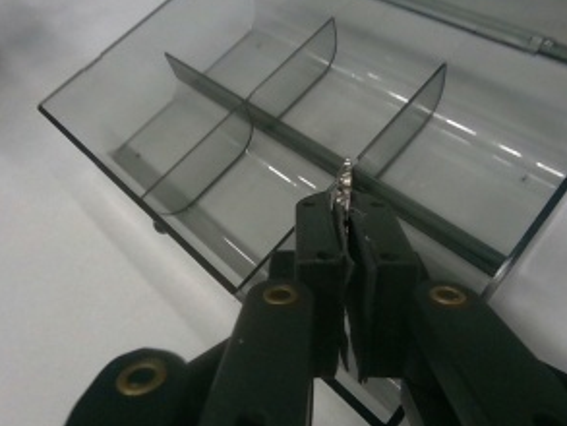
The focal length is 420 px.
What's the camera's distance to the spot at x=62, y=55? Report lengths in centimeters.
Around 27.4 centimeters.
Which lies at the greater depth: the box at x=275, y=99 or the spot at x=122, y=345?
The box at x=275, y=99.
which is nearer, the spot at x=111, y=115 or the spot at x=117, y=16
The spot at x=111, y=115.
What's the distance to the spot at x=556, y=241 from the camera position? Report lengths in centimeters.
Around 14.6 centimeters.
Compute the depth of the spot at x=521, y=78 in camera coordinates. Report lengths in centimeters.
Around 18.1 centimeters.
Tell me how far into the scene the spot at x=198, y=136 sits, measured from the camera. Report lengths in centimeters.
Around 20.9 centimeters.
